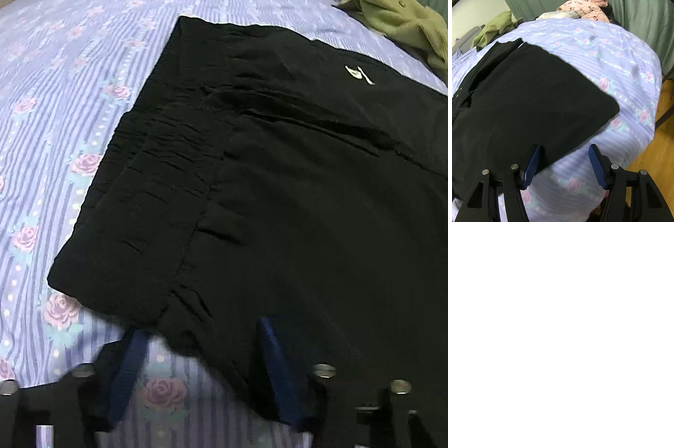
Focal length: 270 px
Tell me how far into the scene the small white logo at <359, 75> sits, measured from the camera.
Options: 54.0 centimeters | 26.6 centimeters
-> 26.6 centimeters
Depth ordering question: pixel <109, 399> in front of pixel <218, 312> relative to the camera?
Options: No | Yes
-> Yes
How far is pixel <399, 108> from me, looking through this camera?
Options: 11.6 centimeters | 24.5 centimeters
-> 24.5 centimeters
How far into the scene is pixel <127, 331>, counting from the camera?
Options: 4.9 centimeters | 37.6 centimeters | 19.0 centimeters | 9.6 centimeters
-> 9.6 centimeters
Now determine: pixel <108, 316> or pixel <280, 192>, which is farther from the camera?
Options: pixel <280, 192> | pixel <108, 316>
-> pixel <280, 192>
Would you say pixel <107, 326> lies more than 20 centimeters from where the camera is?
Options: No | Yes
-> No
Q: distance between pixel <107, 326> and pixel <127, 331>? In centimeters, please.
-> 1.7 centimeters.
